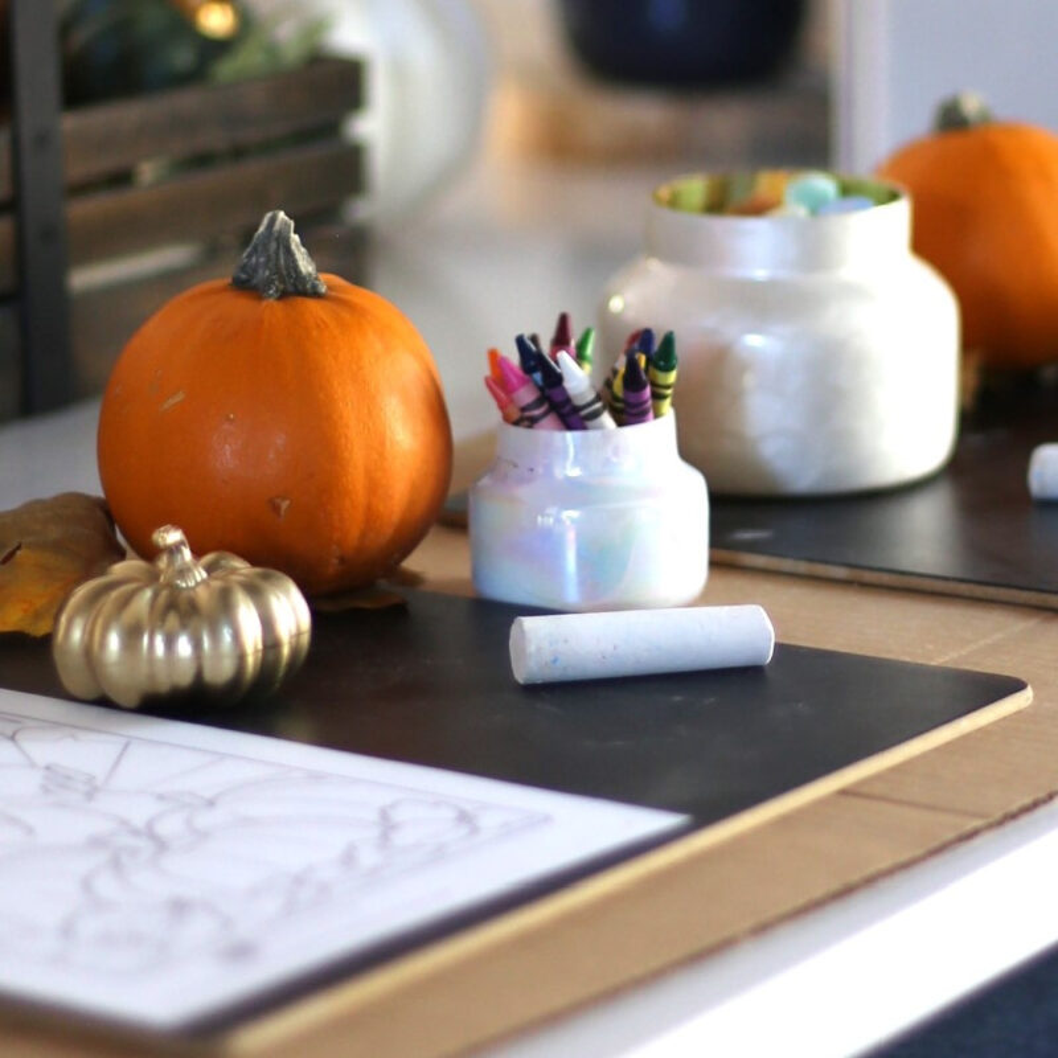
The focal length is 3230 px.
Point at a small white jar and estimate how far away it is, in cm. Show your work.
Pixel: (798, 345)
Edge pixels: (634, 261), (954, 425)
Size in the image = √((954 - 634)² + (425 - 261)²) = 360 px
Real size ≈ 12.9 cm
Distance = focal length · real size / size in the image = 3230 · 12.9 / 360 = 115.7 cm
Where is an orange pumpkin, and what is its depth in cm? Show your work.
Pixel: (278, 423)
Edge pixels: (117, 363), (447, 484)
Size in the image = √((447 - 117)² + (484 - 363)²) = 351 px
Real size ≈ 11.0 cm
Distance = focal length · real size / size in the image = 3230 · 11.0 / 351 = 101.2 cm
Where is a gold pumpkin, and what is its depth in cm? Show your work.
Pixel: (181, 628)
Edge pixels: (52, 642), (311, 618)
Size in the image = √((311 - 52)² + (642 - 618)²) = 260 px
Real size ≈ 7.4 cm
Distance = focal length · real size / size in the image = 3230 · 7.4 / 260 = 91.9 cm
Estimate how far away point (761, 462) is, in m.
1.157
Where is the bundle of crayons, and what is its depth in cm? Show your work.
Pixel: (571, 385)
Edge pixels: (486, 385), (675, 377)
Size in the image = √((675 - 486)² + (385 - 377)²) = 189 px
Real size ≈ 6.0 cm
Distance = focal length · real size / size in the image = 3230 · 6.0 / 189 = 102.5 cm
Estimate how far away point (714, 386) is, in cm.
115.3
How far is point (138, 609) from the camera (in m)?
0.919
